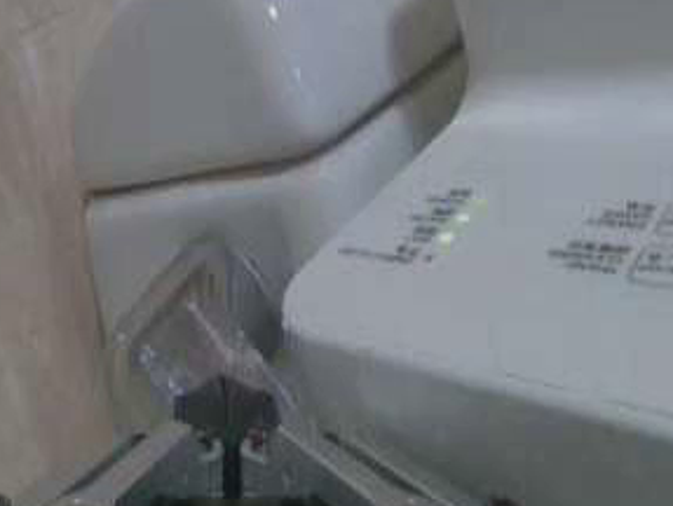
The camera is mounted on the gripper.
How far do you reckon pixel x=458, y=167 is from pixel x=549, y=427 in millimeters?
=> 77
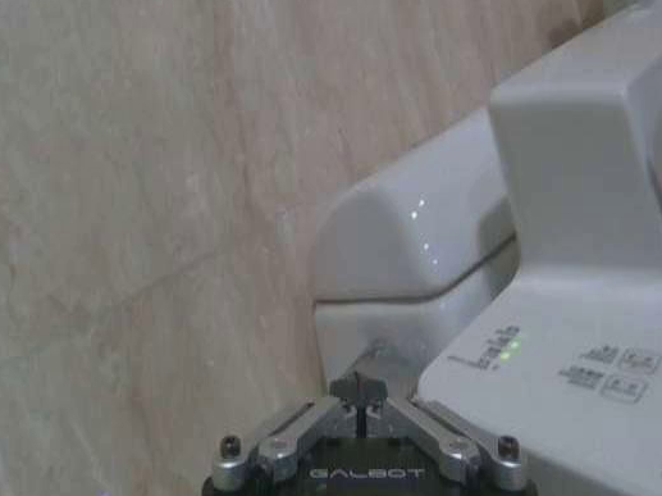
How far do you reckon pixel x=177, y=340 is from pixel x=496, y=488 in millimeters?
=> 276
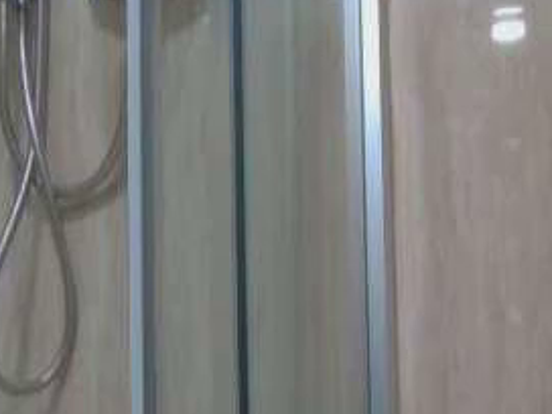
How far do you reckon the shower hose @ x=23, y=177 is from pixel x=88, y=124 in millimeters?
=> 96
